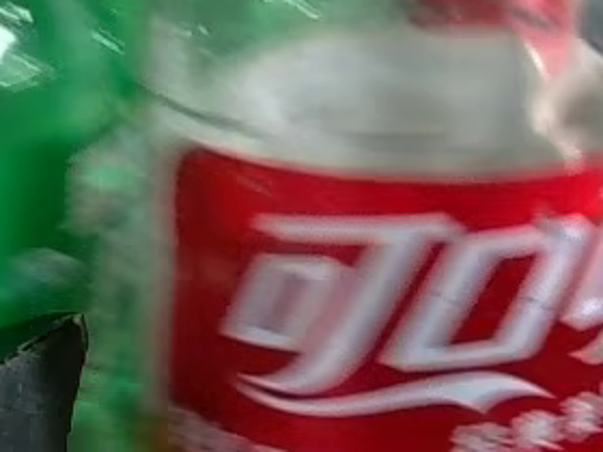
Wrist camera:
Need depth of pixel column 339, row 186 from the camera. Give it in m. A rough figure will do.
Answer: 0.07m
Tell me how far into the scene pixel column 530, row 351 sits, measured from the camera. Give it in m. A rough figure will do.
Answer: 0.08m
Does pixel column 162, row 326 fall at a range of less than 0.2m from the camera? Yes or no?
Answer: yes
